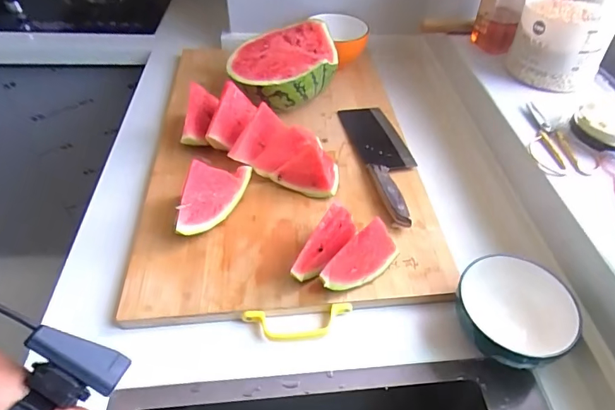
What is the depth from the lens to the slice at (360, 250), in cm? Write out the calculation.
Edges: (325, 288), (386, 227)
Real span across the line of sight: about 9.9 cm
Span in the image = sqrt((386 - 325)^2 + (288 - 227)^2) = 86 px
Focal length: about 430 px
Distance = focal length * real span / span in the image = 430 * 9.9 / 86 = 49.5 cm
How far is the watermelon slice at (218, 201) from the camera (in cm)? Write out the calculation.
Edges: (207, 164), (184, 235)
Real span across the line of sight: about 9.8 cm
Span in the image = sqrt((207 - 184)^2 + (235 - 164)^2) = 75 px
Distance = focal length * real span / span in the image = 430 * 9.8 / 75 = 56.2 cm
